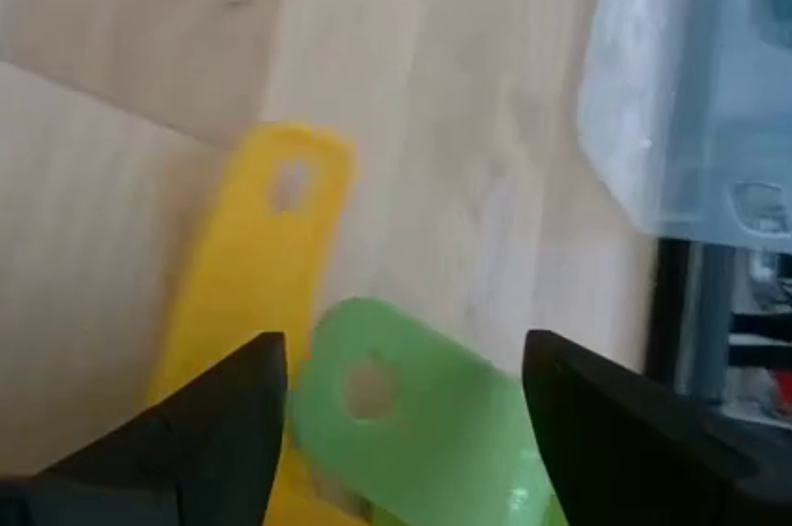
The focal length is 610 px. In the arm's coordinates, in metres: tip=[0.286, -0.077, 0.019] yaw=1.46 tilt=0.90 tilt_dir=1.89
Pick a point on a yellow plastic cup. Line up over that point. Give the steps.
Yellow plastic cup: pixel (245, 276)
Where the gripper would land: (288, 336)
Offset right in the picture ~ -0.013 m
Offset up in the picture ~ 0.014 m
Picture right, in the arm's axes = (cos(yaw), sin(yaw)) = (cos(1.46), sin(1.46)) = (0.111, 0.994)
Picture up, in the arm's axes = (-sin(yaw), cos(yaw)) = (-0.994, 0.111)
Move = offset right * picture right + offset up * picture up = -0.013 * (0.111, 0.994) + 0.014 * (-0.994, 0.111) = (-0.015, -0.011) m
Target = tip + move = (0.286, -0.077) + (-0.015, -0.011) = (0.271, -0.088) m
Distance to move = sqrt((-0.015)**2 + (-0.011)**2) = 0.019 m
Lined up before moving (within 0.02 m)? 0.019 < 0.02, so yes
